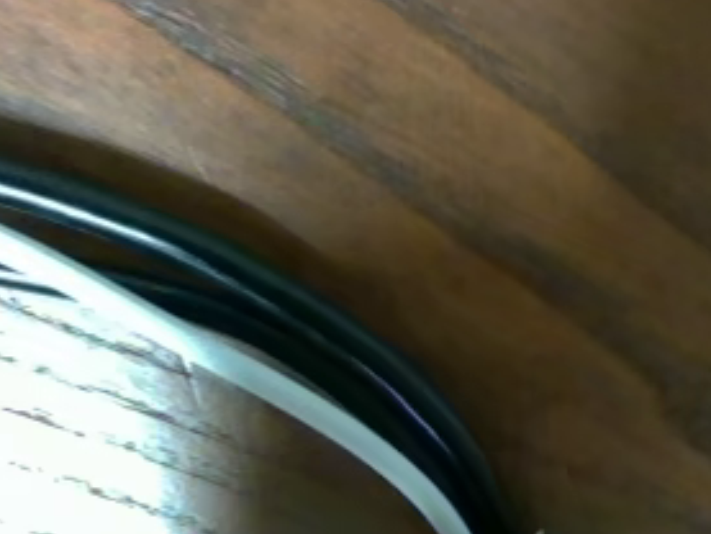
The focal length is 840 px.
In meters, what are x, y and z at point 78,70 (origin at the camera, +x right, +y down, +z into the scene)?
(-0.026, -0.018, 0.085)

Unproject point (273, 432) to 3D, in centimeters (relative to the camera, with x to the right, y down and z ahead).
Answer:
(-0.9, 1.8, 9.1)

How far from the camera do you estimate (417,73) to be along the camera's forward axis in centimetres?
8.5

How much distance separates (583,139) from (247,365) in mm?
42

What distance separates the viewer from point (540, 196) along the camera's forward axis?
0.285 feet

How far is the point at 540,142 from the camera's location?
86 millimetres

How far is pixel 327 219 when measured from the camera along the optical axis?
0.286 feet

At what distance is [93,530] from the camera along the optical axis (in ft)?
0.30

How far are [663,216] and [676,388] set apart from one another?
0.02 m

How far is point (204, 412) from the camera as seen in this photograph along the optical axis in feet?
0.30

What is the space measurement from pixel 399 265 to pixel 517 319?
0.01m

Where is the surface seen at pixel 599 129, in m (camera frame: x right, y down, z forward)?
(0.026, -0.014, 0.086)

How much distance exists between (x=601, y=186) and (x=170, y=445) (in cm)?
5.4

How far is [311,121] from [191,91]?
1.2 cm

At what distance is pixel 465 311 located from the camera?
0.292 ft

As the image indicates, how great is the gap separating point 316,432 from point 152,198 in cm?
2.9

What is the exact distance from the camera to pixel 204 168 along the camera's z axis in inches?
3.40

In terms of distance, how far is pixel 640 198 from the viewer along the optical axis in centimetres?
8.7
